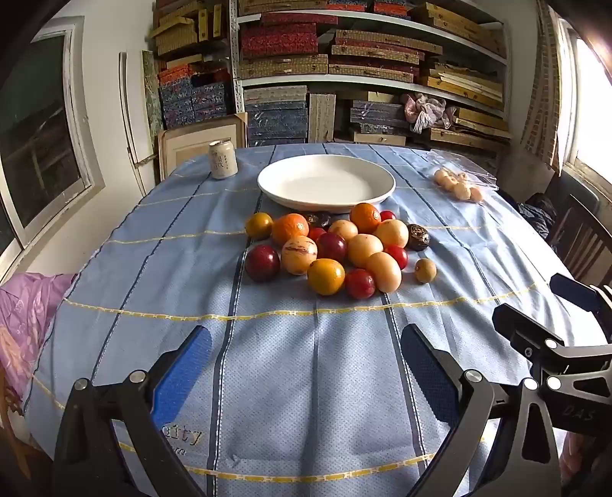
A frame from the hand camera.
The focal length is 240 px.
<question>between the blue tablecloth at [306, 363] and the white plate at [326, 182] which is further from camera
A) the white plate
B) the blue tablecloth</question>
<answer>A)</answer>
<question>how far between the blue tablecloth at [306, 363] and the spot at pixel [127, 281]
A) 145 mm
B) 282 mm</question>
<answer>B)</answer>
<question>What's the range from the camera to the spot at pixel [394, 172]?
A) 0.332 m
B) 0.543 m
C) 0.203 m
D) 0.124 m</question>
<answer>B)</answer>
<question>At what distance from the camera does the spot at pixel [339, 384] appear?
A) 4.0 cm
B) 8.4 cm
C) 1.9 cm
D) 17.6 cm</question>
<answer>D)</answer>
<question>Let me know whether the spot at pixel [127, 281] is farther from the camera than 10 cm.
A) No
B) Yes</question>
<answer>B)</answer>
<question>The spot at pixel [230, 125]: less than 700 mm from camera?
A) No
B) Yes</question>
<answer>A)</answer>
